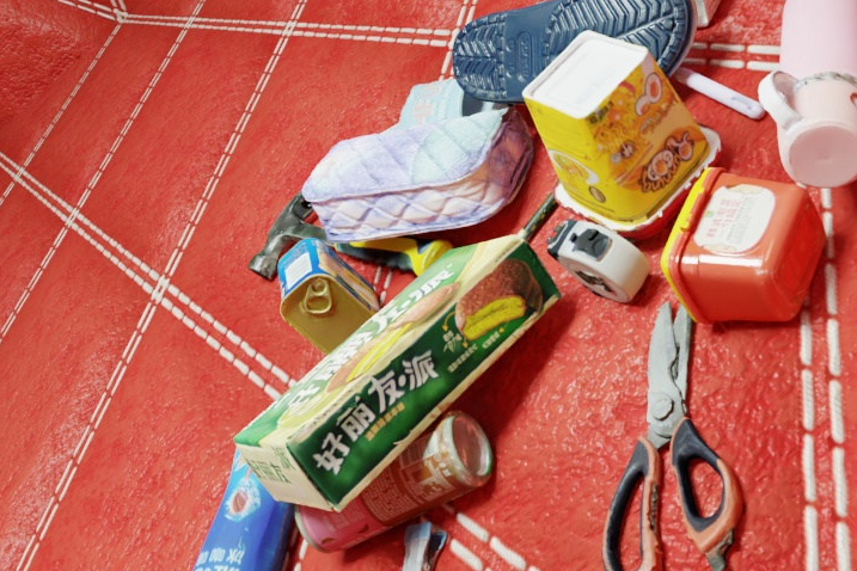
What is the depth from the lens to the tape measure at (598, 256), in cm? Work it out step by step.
Opposite edges: (557, 227), (642, 286)
True size across the line of sight ≈ 7.5 cm
Size in pixels = √((642 − 557)² + (286 − 227)²) = 103 px
Focal length ≈ 1100 px
Distance from the camera = focal length × true size ÷ size in pixels = 1100 × 7.5 ÷ 103 = 80.1 cm
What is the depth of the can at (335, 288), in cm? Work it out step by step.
Opposite edges: (281, 257), (356, 329)
True size across the line of sight ≈ 9.4 cm
Size in pixels = √((356 − 281)² + (329 − 257)²) = 104 px
Distance from the camera = focal length × true size ÷ size in pixels = 1100 × 9.4 ÷ 104 = 99.4 cm
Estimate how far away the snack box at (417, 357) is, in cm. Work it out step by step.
Opposite edges: (267, 491), (535, 254)
True size across the line of sight ≈ 26.3 cm
Size in pixels = √((535 − 267)² + (491 − 254)²) = 358 px
Distance from the camera = focal length × true size ÷ size in pixels = 1100 × 26.3 ÷ 358 = 80.8 cm
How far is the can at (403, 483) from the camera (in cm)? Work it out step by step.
Opposite edges: (310, 544), (485, 434)
True size across the line of sight ≈ 15.0 cm
Size in pixels = √((485 − 310)² + (544 − 434)²) = 207 px
Distance from the camera = focal length × true size ÷ size in pixels = 1100 × 15.0 ÷ 207 = 79.7 cm
